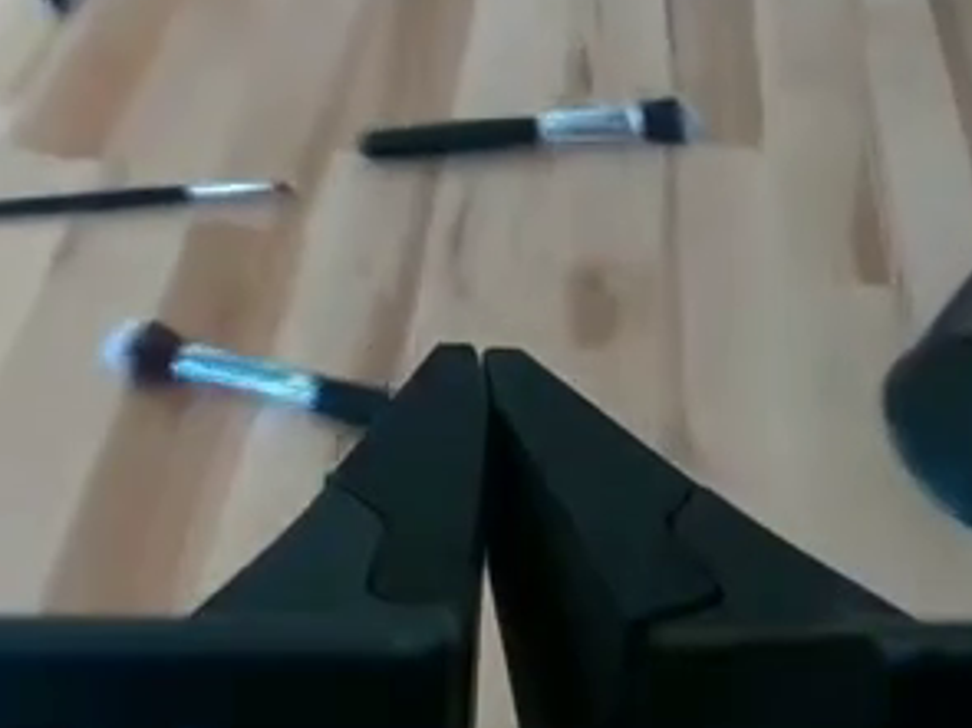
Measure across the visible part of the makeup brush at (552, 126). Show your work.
True span ≈ 14.0 cm
Edges: (363, 137), (695, 119)
Span in pixels = sqrt((695 - 363)^2 + (137 - 119)^2) = 332 px
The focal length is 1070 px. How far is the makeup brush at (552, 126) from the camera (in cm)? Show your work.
Distance from the camera = focal length * true span / span in pixels = 1070 * 14.0 / 332 = 45.1 cm
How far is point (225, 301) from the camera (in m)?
0.379
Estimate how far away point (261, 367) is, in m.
0.355
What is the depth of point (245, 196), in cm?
41.1
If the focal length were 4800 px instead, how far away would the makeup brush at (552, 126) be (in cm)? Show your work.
Distance from the camera = focal length * true span / span in pixels = 4800 * 14.0 / 332 = 202.4 cm
